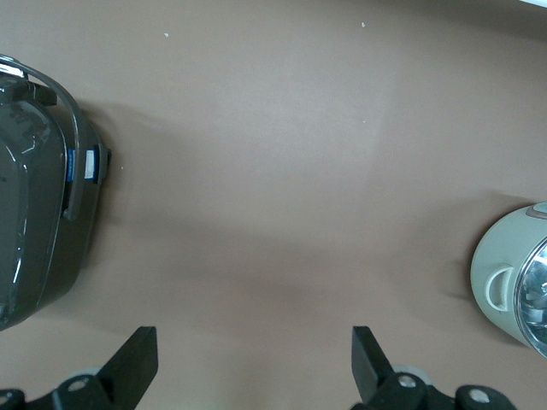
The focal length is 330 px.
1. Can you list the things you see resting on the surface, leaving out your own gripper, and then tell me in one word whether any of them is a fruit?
No
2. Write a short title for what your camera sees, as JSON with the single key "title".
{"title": "Two Kitchen Appliances on a Plain Surface"}
3. In this image, is the surface at (10,125) over 20 centimetres away from the camera?
yes
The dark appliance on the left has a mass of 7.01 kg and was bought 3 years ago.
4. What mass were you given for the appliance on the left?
7.01 kg
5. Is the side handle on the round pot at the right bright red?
No, the pot's side handle is a pale mint colour like its body.
6. What's the depth of the large black cooker located at (38,201) in this frame? Roughly is fine. Say it as you would aloud.
forty-four centimetres
7. Camera-to-pot located at (513,283) range? Roughly is fine. Say it as you would aloud.
fifty centimetres
